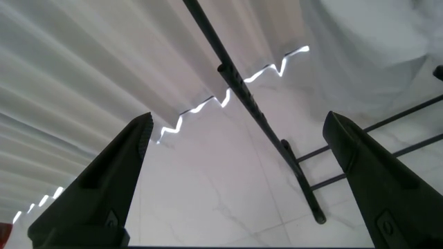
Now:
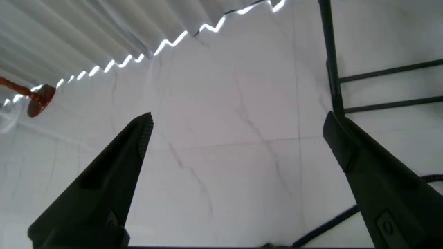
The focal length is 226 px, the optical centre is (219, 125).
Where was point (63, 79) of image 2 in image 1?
[21, 212]
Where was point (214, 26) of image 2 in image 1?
[174, 128]
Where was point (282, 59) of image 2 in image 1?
[243, 149]
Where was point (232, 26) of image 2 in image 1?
[189, 125]
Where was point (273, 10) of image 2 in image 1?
[222, 105]
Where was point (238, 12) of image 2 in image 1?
[191, 111]
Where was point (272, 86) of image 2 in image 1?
[242, 176]
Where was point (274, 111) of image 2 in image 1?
[252, 201]
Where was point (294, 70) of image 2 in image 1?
[257, 157]
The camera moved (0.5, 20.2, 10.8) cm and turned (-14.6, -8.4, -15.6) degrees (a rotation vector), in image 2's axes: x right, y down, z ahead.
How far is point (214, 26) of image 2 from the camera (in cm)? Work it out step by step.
Match in image 1: (174, 128)
Lens distortion: small
Corrected for the turn = (174, 128) rotated by (14.6, 8.4, 15.6) degrees = (215, 62)
Disparity in y = 62 − 26 = 36 px
Pixels from centre = 62 − 125 = -63 px
Depth = (focal length × move down − pixels from centre × move ahead) / disparity = (226 × 20.2 − (-63) × 10.8) / 36 = (4565.2 − (-680.4)) / 36 = 5245.6 / 36 = 145.7 cm
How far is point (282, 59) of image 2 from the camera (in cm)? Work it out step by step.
Match in image 1: (243, 149)
Lens distortion: small
Corrected for the turn = (243, 149) rotated by (14.6, 8.4, 15.6) degrees = (277, 102)
Disparity in y = 102 − 59 = 43 px
Pixels from centre = 102 − 125 = -23 px
Depth = (focal length × move down − pixels from centre × move ahead) / disparity = (226 × 20.2 − (-23) × 10.8) / 43 = (4565.2 − (-248.4)) / 43 = 4813.6 / 43 = 111.9 cm
